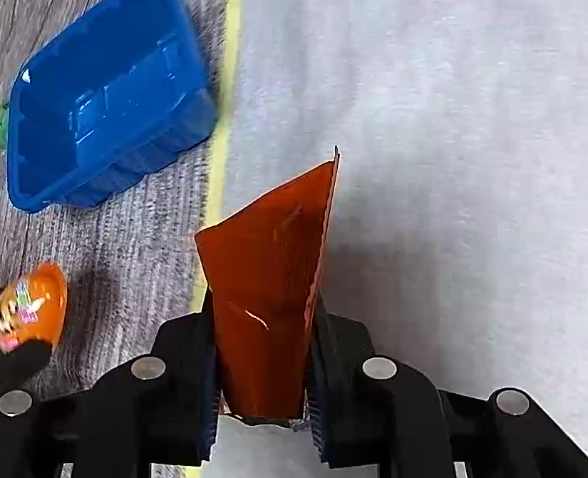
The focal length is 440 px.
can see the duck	no
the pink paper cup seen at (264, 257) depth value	pink paper cup not visible
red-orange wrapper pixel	(270, 281)
